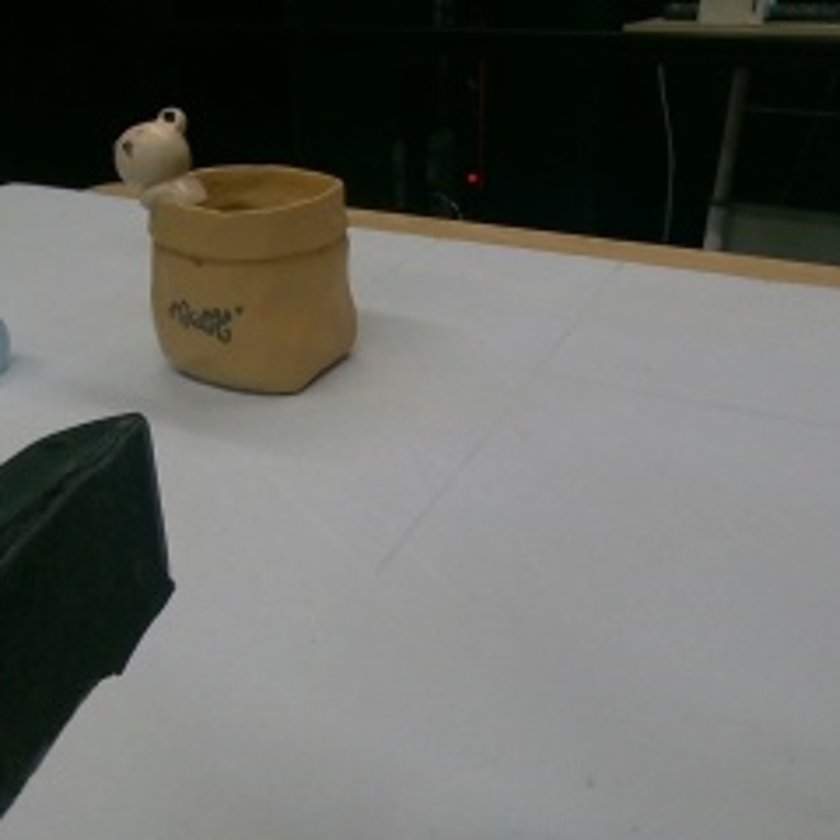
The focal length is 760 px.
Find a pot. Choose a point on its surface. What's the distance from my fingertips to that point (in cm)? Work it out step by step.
Where the fingertips would meet: at (531, 464), depth: about 11.2 cm
Pot: at (250, 278), depth: about 28.3 cm
Ahead = object depth - fingertip depth = 28.3 - 11.2 = 17.1 cm
Right of the fingertips: about -9.1 cm
Down from the fingertips: about -5.9 cm
Total distance = sqrt(ahead^2 + right^2 + down^2) = sqrt(17.1^2 + (-9.1)^2 + (-5.9)^2) = 20.2 cm
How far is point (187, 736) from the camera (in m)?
0.17
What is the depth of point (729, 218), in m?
1.67
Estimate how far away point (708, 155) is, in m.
1.62
